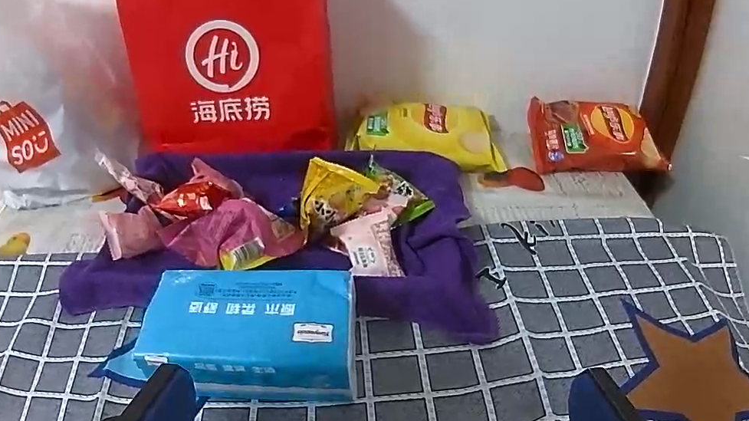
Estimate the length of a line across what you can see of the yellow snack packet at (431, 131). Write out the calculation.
Actual size ≈ 16.3 cm
Edges: (360, 119), (493, 143)
Size in the image = √((493 - 360)² + (143 - 119)²) = 135 px
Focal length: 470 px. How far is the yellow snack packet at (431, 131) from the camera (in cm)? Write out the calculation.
Depth = focal length · actual size / size in the image = 470 · 16.3 / 135 = 56.7 cm
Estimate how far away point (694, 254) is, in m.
0.451
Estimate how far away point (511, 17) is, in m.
0.545
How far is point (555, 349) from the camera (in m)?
0.358
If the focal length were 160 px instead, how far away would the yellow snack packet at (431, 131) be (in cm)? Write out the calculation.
Depth = focal length · actual size / size in the image = 160 · 16.3 / 135 = 19.3 cm
